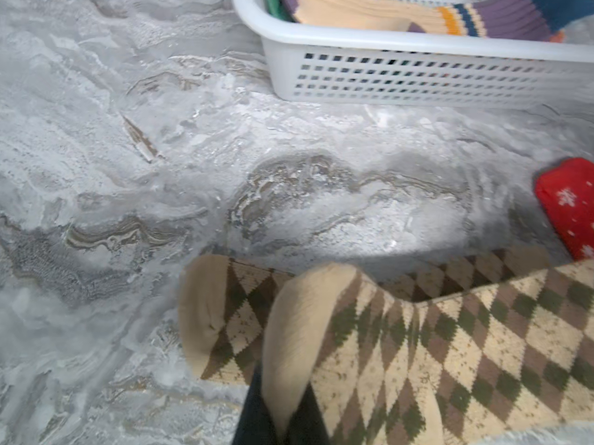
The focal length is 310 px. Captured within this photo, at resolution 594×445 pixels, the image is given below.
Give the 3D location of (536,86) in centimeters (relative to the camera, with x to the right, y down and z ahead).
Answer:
(21.2, -11.4, 28.2)

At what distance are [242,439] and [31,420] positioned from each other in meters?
0.208

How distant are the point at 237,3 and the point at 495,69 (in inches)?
7.90

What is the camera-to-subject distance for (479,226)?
0.287m

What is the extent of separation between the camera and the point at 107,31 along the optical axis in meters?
0.291

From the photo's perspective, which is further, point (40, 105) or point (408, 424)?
point (40, 105)

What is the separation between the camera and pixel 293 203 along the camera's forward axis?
26.6 cm

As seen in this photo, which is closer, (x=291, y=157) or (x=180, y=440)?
(x=180, y=440)

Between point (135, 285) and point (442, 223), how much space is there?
255 millimetres

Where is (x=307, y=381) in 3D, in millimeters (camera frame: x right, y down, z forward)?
(3, 38, 83)

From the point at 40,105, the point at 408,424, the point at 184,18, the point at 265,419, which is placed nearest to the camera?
the point at 265,419

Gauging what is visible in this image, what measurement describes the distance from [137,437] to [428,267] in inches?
9.35

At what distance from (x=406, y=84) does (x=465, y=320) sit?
0.589 feet

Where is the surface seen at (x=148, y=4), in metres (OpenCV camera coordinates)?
(-0.155, -0.212, 0.310)

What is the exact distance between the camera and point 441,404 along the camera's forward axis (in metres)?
0.212

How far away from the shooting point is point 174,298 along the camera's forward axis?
8.91 inches

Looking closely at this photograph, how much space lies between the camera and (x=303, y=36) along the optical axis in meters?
0.188

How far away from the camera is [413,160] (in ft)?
0.983

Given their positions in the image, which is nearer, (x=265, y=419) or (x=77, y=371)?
(x=265, y=419)

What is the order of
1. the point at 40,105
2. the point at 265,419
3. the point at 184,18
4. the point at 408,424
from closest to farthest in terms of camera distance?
the point at 265,419
the point at 408,424
the point at 40,105
the point at 184,18

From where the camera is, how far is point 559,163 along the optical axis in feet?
1.071

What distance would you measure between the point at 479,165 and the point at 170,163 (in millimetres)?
288

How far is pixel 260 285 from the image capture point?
0.232 metres
